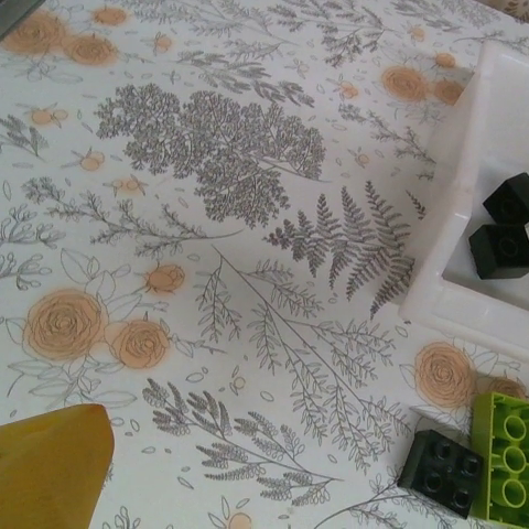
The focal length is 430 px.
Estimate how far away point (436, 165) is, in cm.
31.9
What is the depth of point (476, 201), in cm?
31.6
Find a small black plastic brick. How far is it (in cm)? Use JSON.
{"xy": [517, 203], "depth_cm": 28.8}
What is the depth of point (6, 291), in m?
0.228
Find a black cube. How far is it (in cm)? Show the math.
Pixel: (441, 471)
Edges: (430, 498), (457, 443)
Size in the image = sqrt((457 - 430)^2 + (498 - 443)^2) = 61 px
Real size ≈ 3.0 cm
Depth = focal length * real size / size in the image = 430 * 3.0 / 61 = 21.1 cm
